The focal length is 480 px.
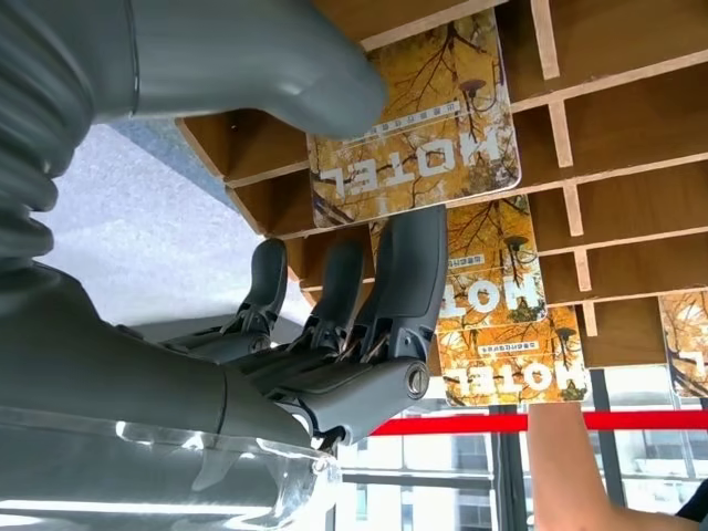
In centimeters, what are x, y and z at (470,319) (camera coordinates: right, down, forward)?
(3.4, 1.5, 13.7)

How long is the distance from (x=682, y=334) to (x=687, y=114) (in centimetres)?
7.2

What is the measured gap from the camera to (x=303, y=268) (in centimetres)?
16.7

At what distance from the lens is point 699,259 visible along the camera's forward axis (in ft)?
0.436

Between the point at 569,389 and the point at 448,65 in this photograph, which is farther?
the point at 569,389

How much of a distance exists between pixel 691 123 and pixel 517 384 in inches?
3.72

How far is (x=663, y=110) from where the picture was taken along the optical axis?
11.1 centimetres

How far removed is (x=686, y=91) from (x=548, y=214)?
0.139 ft

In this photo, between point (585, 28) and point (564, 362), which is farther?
point (564, 362)

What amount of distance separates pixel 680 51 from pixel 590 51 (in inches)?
0.63

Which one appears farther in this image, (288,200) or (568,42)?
(288,200)

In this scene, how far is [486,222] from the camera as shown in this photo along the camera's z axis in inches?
5.38

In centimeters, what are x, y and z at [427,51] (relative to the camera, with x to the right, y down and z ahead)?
(1.6, -4.7, 10.6)

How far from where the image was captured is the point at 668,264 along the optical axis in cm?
13.6

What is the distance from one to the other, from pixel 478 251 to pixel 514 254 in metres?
0.010

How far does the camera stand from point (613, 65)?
9.6cm

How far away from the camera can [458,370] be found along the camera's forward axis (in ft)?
0.559

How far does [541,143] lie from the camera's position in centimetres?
12.0

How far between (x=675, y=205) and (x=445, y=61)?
7.2 centimetres

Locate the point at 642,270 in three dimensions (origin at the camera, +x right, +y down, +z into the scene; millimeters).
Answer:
(84, 1, 138)

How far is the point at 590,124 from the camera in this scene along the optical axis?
11.7 centimetres
